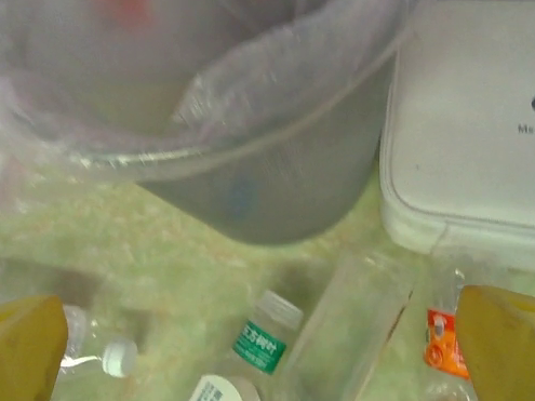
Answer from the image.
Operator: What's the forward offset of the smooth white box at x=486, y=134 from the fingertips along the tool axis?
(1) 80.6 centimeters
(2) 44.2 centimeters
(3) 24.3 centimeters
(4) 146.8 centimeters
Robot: 3
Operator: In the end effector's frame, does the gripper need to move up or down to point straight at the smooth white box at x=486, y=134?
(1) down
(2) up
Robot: 1
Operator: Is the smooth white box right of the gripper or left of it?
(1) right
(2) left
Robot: 1
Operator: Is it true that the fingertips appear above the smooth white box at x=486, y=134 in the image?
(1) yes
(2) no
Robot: 2
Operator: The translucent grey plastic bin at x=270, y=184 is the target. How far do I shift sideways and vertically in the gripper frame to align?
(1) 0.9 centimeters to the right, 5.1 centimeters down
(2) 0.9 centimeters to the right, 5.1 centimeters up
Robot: 1
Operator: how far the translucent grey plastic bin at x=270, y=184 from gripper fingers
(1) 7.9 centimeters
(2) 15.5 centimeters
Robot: 2
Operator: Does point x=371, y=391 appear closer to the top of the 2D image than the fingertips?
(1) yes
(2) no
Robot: 2
